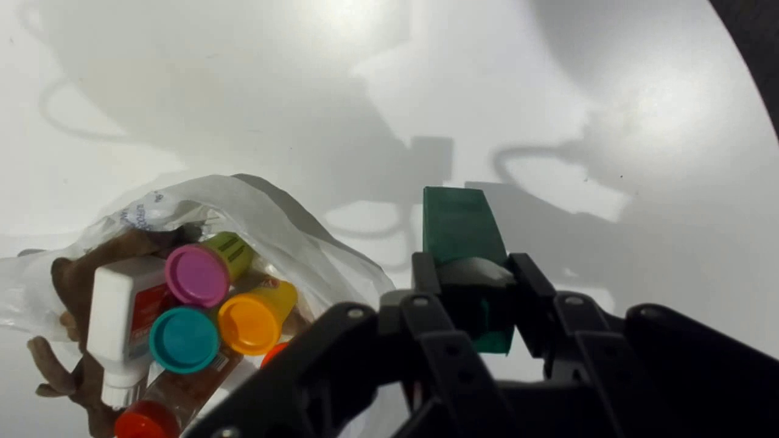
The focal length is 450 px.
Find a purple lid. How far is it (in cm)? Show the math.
Location: (196, 269)
Edge pixels: (172, 252), (221, 300)
Apparent span = √((221 − 172)² + (300 − 252)²) = 69 px
True span ≈ 5.1 cm
Depth = focal length × true span ÷ apparent span = 450 × 5.1 ÷ 69 = 33.3 cm
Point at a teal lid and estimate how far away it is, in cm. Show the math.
Location: (185, 335)
Edge pixels: (159, 316), (207, 364)
Apparent span = √((207 − 159)² + (364 − 316)²) = 68 px
True span ≈ 5.1 cm
Depth = focal length × true span ÷ apparent span = 450 × 5.1 ÷ 68 = 33.8 cm
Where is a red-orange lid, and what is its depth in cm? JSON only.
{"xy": [147, 420], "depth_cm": 32.5}
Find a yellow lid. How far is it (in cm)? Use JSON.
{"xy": [250, 326], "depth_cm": 35.0}
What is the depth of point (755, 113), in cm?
28.9
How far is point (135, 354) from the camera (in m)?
0.345
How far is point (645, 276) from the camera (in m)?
0.337
